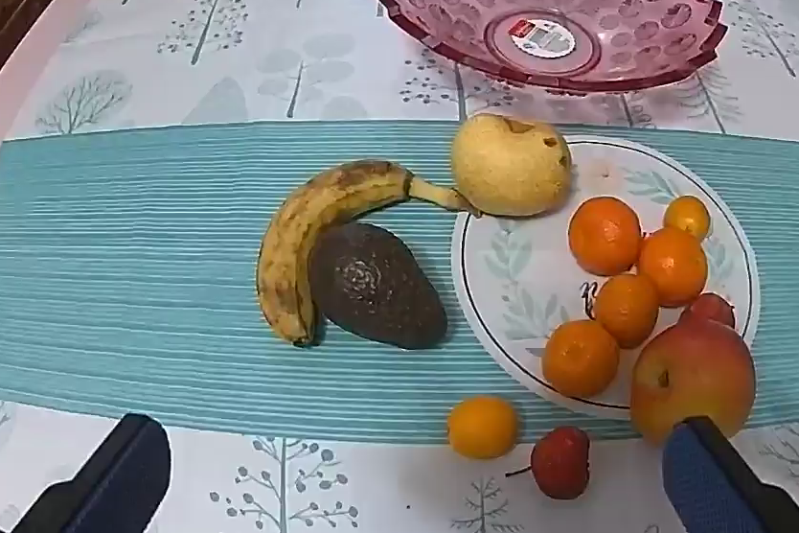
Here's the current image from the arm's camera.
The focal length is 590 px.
Judging by the image, how wide do you think the yellow pear is?
a. 0.7 inches b. 2.8 inches c. 1.1 inches d. 1.8 inches
b
If I'm looking through this camera, how far away is the yellow pear?
a. 12.9 inches b. 3.1 inches c. 26.3 inches d. 6.3 inches
a
What is the depth value of the small red fruit at 713,302?
a. 7.4 inches b. 11.9 inches
b
